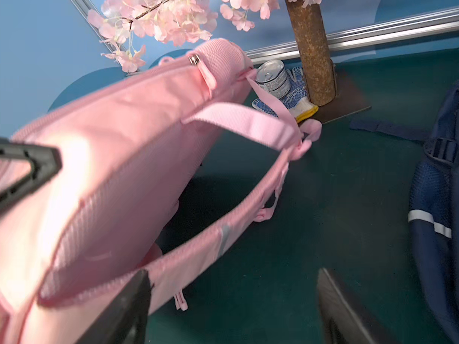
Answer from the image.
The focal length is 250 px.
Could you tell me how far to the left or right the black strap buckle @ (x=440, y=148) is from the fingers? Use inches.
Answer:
right: 10.8 in
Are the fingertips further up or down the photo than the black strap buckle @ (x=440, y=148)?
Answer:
down
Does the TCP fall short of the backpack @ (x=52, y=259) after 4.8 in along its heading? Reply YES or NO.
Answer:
NO
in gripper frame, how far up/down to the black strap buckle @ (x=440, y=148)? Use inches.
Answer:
down: 2.3 in
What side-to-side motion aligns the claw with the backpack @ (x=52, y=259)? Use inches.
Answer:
left: 4.4 in
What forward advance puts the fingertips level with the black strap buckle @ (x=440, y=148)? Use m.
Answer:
0.234 m
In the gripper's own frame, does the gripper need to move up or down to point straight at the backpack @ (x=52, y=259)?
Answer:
down
